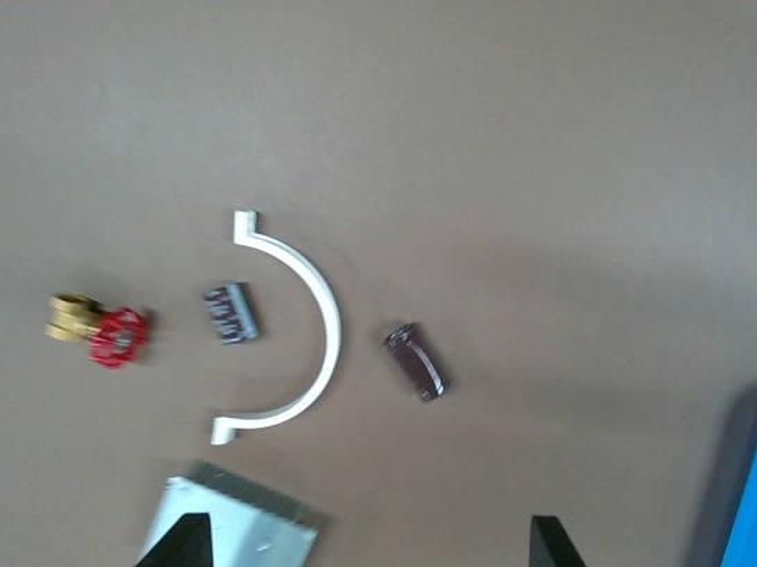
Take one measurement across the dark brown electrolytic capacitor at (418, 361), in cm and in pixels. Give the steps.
Actual span: about 6.7 cm
Edges: (397, 329), (441, 395)
Span in the image = sqrt((441 - 397)^2 + (395 - 329)^2) = 79 px
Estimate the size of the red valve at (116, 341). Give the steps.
Actual span: about 4.8 cm
Edges: (104, 365), (133, 311)
Span in the image = sqrt((133 - 104)^2 + (365 - 311)^2) = 61 px
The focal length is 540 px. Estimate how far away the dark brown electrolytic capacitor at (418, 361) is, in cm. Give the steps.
Distance = focal length * actual span / span in the image = 540 * 6.7 / 79 = 45.8 cm
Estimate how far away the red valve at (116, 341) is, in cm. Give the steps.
Distance = focal length * actual span / span in the image = 540 * 4.8 / 61 = 42.5 cm
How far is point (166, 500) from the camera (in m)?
0.459
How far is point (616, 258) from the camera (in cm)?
44.1
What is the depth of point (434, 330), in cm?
45.7
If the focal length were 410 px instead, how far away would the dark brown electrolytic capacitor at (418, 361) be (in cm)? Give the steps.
Distance = focal length * actual span / span in the image = 410 * 6.7 / 79 = 34.8 cm
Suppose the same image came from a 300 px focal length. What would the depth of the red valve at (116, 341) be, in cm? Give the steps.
Distance = focal length * actual span / span in the image = 300 * 4.8 / 61 = 23.6 cm
